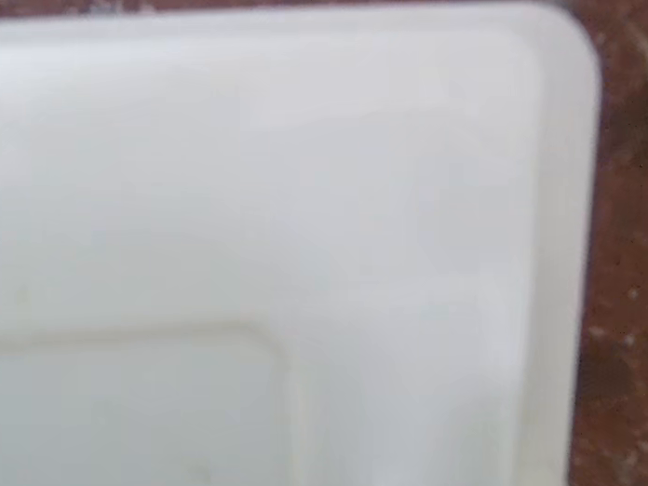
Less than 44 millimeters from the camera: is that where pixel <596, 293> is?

No

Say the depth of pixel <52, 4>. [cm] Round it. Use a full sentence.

Pixel <52, 4> lies at roughly 8 centimeters from the camera.

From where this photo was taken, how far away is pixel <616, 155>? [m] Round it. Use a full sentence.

Relative to the camera, pixel <616, 155> sits at a depth of 0.10 meters.

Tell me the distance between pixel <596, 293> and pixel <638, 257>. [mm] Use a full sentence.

Between pixel <596, 293> and pixel <638, 257>, the distance is 7 millimeters.

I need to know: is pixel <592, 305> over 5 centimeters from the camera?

Yes

